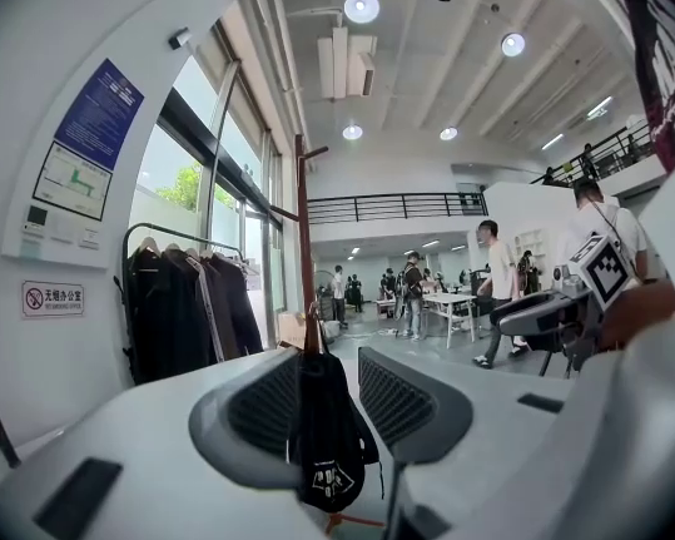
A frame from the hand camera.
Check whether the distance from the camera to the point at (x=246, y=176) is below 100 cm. no
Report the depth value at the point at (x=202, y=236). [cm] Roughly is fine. 145 cm
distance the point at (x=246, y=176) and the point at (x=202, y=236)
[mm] 1207 mm
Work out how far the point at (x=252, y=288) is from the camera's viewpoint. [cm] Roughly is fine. 271 cm
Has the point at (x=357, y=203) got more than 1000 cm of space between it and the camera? no
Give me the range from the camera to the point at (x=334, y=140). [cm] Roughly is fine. 487 cm
